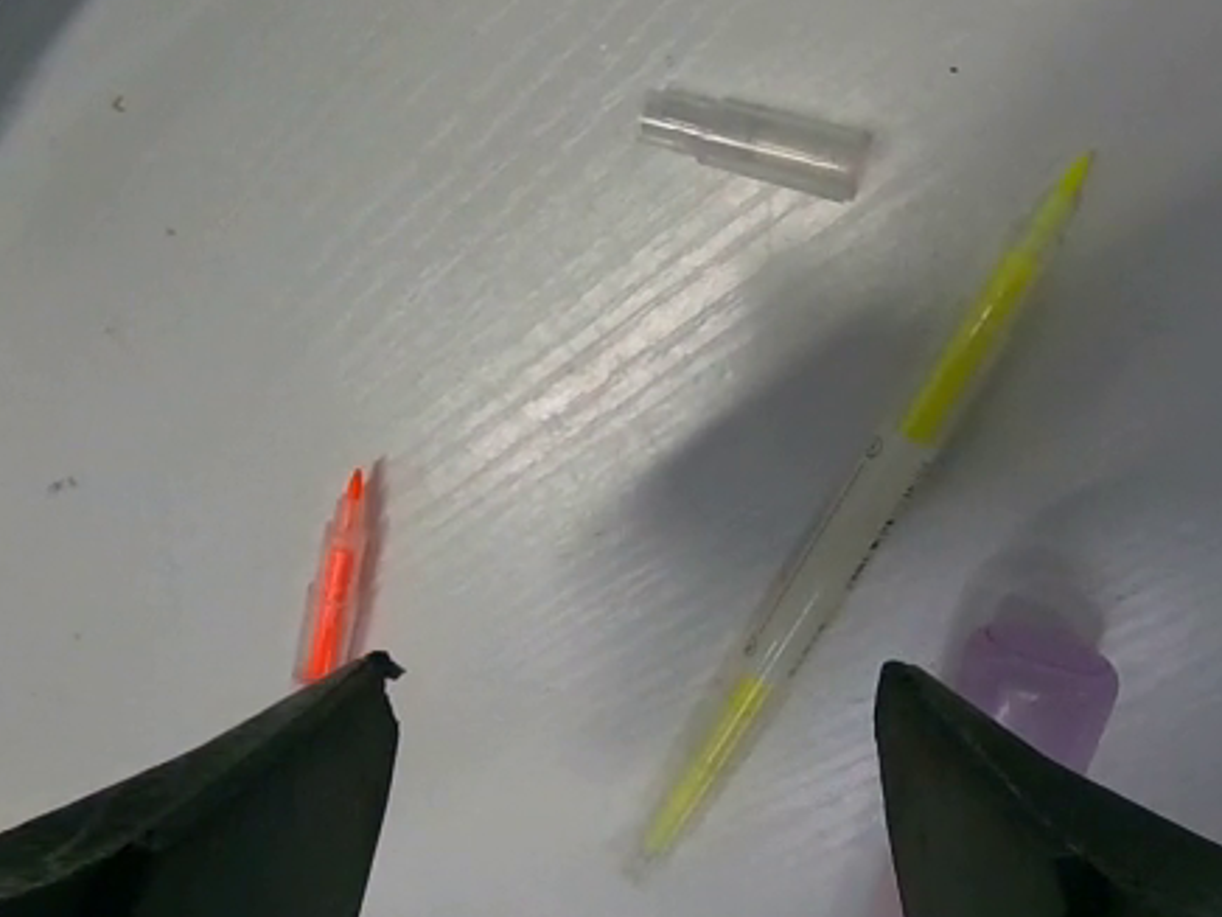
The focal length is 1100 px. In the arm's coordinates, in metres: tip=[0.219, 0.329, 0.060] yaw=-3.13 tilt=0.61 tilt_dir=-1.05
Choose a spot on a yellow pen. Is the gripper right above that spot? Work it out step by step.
Yellow pen: pixel (828, 567)
Spot straight below the gripper: (724, 581)
Error right in the picture ≈ 0.018 m
Error up in the picture ≈ 0.004 m
Picture right, in the arm's axes = (cos(yaw), sin(yaw)) = (cos(-3.13), sin(-3.13)) = (-1.000, -0.012)
Picture up, in the arm's axes = (-sin(yaw), cos(yaw)) = (0.012, -1.000)
Move = error right × picture right + error up × picture up = 0.018 × (-1.000, -0.012) + 0.004 × (0.012, -1.000) = (-0.018, -0.004) m
Target = tip + move = (0.219, 0.329) + (-0.018, -0.004) = (0.201, 0.325) m
Distance to move = √((-0.018)² + (-0.004)²) = 0.018 m
Lined up (within 0.02 m)? 0.018 < 0.02, so yes
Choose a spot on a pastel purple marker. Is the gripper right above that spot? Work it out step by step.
Pastel purple marker: pixel (1032, 674)
Spot straight below the gripper: (724, 581)
Error right in the picture ≈ 0.052 m
Error up in the picture ≈ -0.010 m
Picture right, in the arm's axes = (cos(yaw), sin(yaw)) = (cos(-3.13), sin(-3.13)) = (-1.000, -0.012)
Picture up, in the arm's axes = (-sin(yaw), cos(yaw)) = (0.012, -1.000)
Move = error right × picture right + error up × picture up = 0.052 × (-1.000, -0.012) + (-0.010) × (0.012, -1.000) = (-0.052, 0.009) m
Target = tip + move = (0.219, 0.329) + (-0.052, 0.009) = (0.167, 0.338) m
Distance to move = √((-0.052)² + 0.009²) = 0.053 m
Lined up (within 0.02 m)? 0.053 ≥ 0.02, so no
